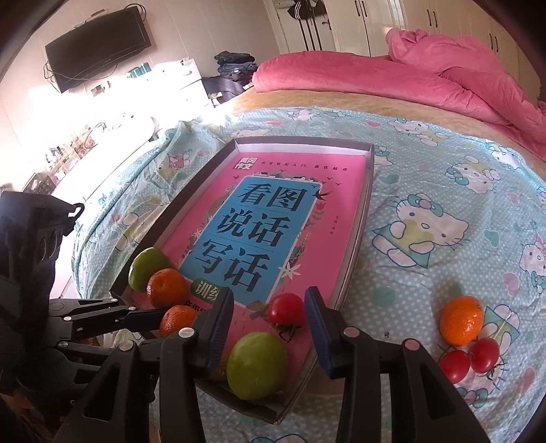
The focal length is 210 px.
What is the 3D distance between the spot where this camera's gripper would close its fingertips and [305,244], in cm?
8.0

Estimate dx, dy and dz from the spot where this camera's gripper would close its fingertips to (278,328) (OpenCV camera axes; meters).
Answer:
(0.005, 0.034, 0.025)

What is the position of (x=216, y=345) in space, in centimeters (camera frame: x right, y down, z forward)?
(-2.2, 4.4, 7.6)

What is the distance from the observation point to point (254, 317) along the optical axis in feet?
0.542

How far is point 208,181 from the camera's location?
0.297m

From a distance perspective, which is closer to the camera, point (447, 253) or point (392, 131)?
point (447, 253)

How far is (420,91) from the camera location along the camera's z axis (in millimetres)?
375

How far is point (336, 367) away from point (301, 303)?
83 mm

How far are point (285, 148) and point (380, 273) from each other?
0.224m

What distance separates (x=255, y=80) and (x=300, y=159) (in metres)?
0.644

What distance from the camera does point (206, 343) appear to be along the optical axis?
0.233ft

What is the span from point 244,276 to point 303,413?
0.131 metres

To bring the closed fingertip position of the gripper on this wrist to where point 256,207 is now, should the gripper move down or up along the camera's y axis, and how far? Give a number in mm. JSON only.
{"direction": "up", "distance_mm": 74}

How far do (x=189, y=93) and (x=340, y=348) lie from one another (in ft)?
5.291

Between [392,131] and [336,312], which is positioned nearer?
[336,312]

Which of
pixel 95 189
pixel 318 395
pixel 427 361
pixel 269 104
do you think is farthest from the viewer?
pixel 95 189

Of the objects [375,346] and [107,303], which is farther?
[107,303]

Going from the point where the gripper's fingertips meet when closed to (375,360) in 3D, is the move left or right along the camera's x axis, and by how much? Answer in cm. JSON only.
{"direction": "right", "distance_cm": 3.6}

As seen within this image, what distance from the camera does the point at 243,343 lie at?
0.124m

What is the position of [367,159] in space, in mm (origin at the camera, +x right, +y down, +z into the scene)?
(123, -101, 234)

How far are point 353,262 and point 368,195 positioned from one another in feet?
0.252

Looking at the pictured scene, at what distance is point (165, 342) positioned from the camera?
2.58 inches

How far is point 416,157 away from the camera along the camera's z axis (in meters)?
0.250

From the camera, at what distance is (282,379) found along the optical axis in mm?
111

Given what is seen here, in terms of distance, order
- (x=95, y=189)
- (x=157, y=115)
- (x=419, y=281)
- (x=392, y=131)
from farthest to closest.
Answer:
(x=157, y=115) → (x=95, y=189) → (x=392, y=131) → (x=419, y=281)

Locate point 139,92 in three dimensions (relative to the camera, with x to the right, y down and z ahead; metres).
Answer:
(-0.816, -0.913, 0.870)

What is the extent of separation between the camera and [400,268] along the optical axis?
162 mm
